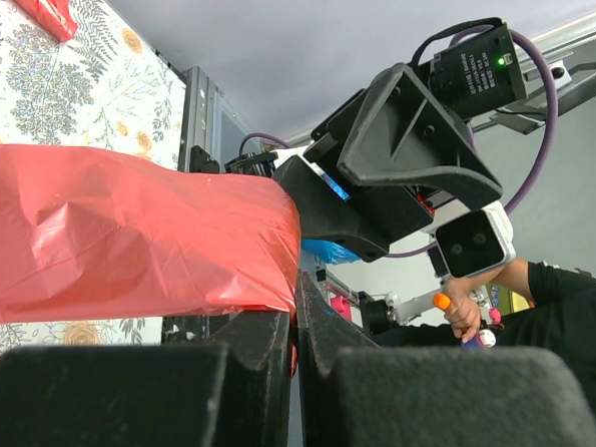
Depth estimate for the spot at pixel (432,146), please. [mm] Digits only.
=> 220
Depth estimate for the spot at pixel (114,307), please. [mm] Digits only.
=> 126
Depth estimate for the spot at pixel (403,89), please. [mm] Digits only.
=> 207
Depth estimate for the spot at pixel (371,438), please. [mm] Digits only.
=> 34
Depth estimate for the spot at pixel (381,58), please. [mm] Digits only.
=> 799
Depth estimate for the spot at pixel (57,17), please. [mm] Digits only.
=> 460
